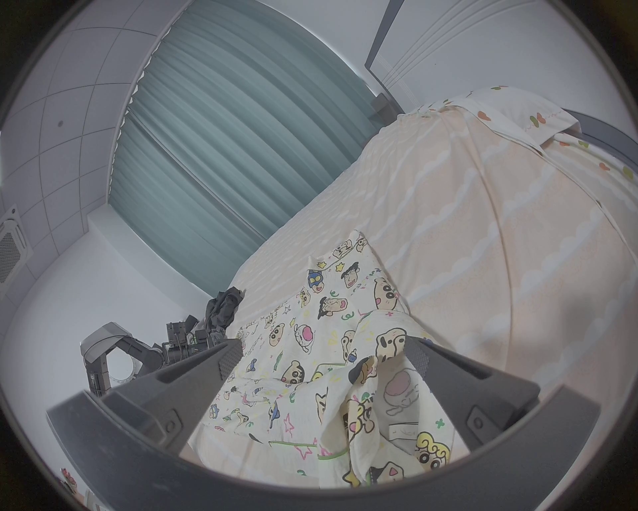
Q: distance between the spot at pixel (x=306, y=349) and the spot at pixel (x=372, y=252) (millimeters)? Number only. 202
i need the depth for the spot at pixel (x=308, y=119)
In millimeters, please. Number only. 1185
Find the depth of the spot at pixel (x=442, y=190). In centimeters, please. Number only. 20.3
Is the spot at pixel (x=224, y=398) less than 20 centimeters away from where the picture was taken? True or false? false
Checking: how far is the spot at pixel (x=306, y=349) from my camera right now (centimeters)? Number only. 27.0
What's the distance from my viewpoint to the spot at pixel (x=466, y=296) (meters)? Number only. 0.135
